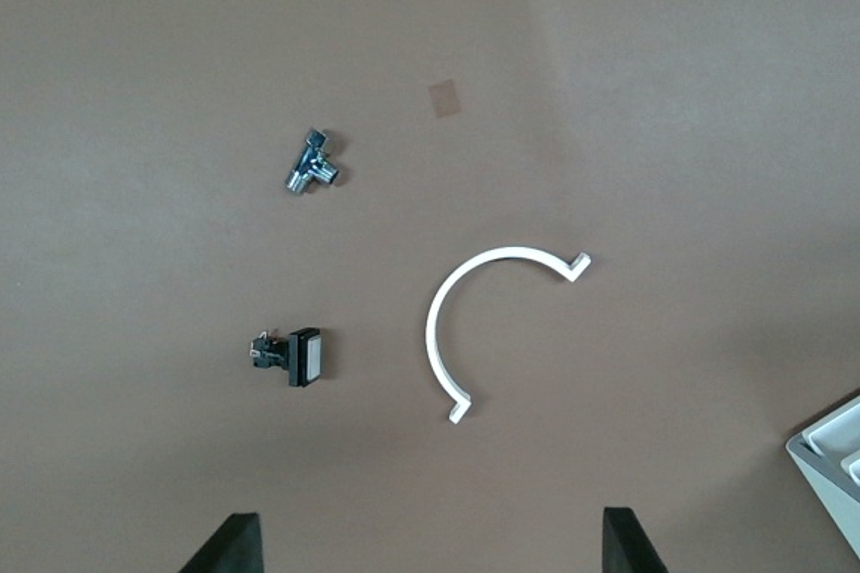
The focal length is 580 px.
**Is the separation between the white curved strip at pixel (572, 271) and the tool tip below 80 centimeters? Answer yes or no.**
yes

